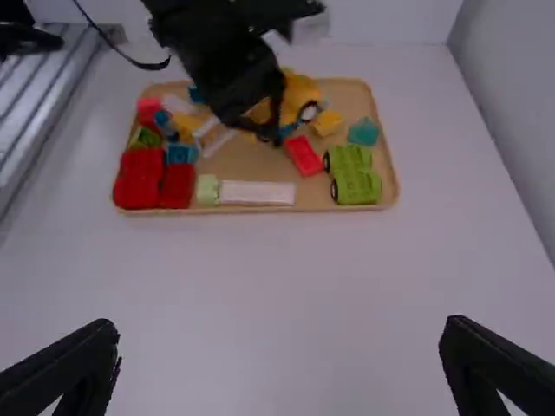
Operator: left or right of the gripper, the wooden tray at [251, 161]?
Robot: Left
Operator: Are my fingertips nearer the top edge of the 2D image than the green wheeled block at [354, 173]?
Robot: No
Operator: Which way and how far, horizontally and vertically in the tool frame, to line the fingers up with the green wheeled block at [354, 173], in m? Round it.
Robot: Right: 0.10 metres, then down: 0.08 metres
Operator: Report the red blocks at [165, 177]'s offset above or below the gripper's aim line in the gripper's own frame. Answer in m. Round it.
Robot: Down: 0.08 metres
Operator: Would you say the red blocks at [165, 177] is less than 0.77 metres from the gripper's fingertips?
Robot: Yes
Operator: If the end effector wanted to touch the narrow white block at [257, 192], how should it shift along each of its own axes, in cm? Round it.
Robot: Left: 3 centimetres, then down: 10 centimetres, then forward: 34 centimetres
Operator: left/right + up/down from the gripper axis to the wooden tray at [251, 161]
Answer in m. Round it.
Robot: Left: 0.04 metres, then down: 0.07 metres
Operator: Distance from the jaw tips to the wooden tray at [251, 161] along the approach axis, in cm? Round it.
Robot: 40 centimetres
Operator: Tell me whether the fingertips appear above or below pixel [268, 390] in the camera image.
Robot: Above
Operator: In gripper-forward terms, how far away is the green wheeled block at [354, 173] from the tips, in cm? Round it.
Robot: 35 centimetres
